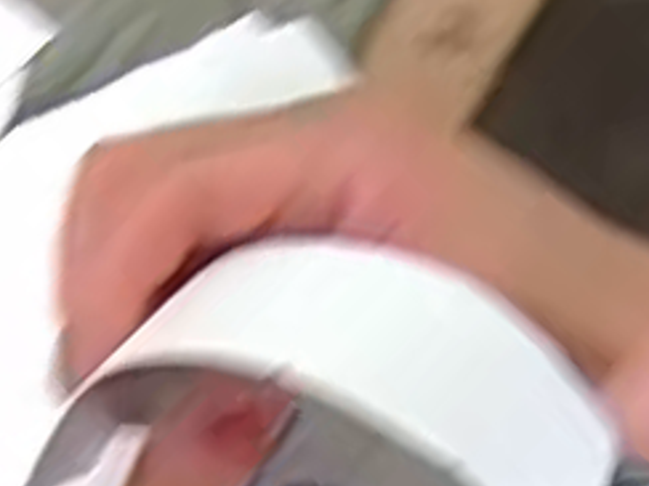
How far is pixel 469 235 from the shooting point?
302mm

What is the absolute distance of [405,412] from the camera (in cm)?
27.6

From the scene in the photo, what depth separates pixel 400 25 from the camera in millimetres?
398

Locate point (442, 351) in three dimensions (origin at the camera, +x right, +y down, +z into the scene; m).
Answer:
(0.021, 0.020, 0.284)

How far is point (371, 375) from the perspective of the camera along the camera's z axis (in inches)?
10.78

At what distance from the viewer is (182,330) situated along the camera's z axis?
0.900ft

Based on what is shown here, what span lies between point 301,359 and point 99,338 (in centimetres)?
4.3

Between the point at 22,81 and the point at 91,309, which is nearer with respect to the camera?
the point at 91,309

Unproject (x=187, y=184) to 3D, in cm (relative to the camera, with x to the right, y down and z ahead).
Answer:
(-2.6, -1.1, 29.7)

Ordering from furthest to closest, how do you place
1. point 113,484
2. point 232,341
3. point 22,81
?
point 22,81
point 113,484
point 232,341

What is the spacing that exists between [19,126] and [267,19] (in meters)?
0.066

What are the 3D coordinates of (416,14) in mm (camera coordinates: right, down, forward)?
(23, -58, 398)

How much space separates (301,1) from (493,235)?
0.106m

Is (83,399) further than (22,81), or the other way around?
(22,81)

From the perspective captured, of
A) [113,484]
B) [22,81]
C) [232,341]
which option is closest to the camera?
[232,341]

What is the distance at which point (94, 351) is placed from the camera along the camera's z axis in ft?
0.948

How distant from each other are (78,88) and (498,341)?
13.4 centimetres

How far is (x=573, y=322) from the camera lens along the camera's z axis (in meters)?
0.306

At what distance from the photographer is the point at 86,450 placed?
286 millimetres

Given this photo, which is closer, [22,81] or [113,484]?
[113,484]

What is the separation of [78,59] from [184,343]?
5.05 inches

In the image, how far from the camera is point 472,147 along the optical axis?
320 mm
